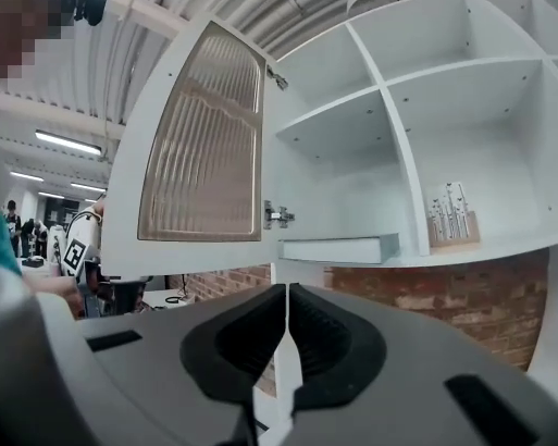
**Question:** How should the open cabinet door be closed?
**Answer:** Push its frame gently so it swings on its hinges, without pressing on the translucent panel.

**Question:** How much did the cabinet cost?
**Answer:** The photo can't tell.

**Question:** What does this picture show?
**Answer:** A wrist or gripper camera with black fingers looks up at an open white wall cabinet with a ribbed translucent door panel, above a grey surface and a brick-patterned backsplash, with people and equipment in the background.

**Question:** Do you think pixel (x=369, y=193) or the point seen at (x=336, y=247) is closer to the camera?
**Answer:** the point seen at (x=336, y=247)

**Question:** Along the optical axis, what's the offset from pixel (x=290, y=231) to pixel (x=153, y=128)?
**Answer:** -217mm

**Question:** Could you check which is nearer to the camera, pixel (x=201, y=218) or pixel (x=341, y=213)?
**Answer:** pixel (x=201, y=218)

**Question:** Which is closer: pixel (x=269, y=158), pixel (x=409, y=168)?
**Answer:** pixel (x=409, y=168)

